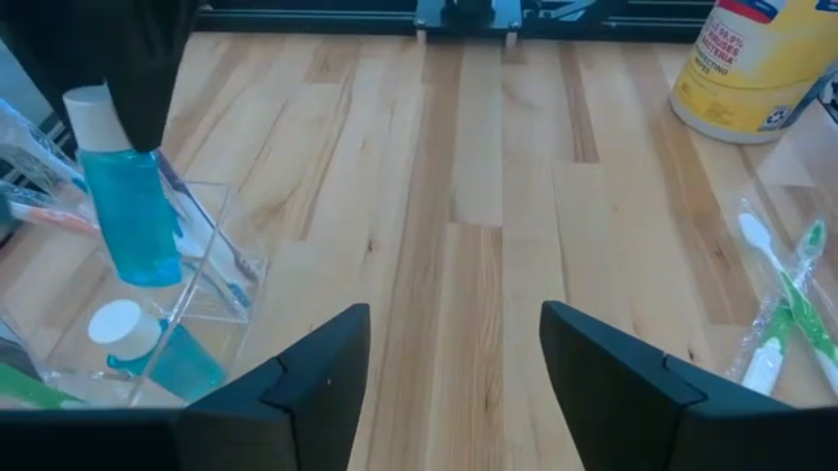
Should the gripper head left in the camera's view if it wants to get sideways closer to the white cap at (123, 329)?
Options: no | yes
yes

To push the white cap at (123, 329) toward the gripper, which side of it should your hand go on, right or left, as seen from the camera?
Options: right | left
left

